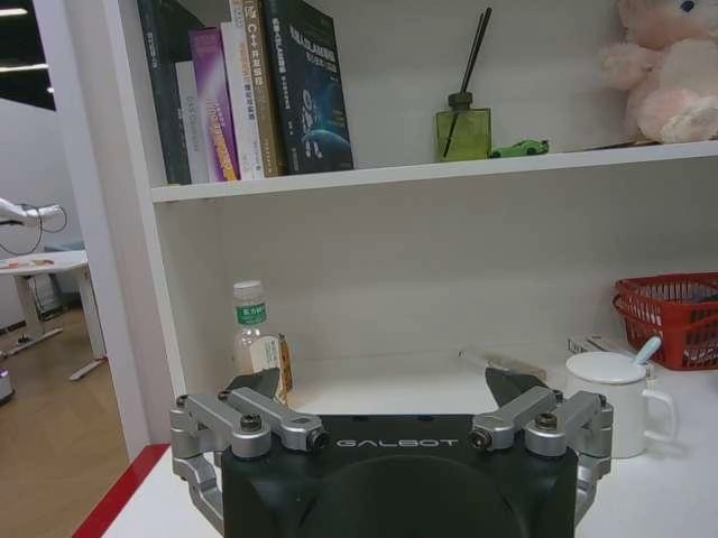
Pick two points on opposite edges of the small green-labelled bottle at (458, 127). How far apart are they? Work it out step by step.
Real size ~ 8.9 cm
Edge pixels: (436, 127), (490, 127)
Size in pixels = 490 - 436 = 54 px
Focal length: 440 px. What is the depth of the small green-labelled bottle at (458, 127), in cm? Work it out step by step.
Depth = focal length * real size / size in pixels = 440 * 8.9 / 54 = 72.5 cm
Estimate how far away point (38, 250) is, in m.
4.11
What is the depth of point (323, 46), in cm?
69.7
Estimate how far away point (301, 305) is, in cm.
84.1
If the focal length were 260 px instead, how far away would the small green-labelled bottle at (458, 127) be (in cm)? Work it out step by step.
Depth = focal length * real size / size in pixels = 260 * 8.9 / 54 = 42.9 cm
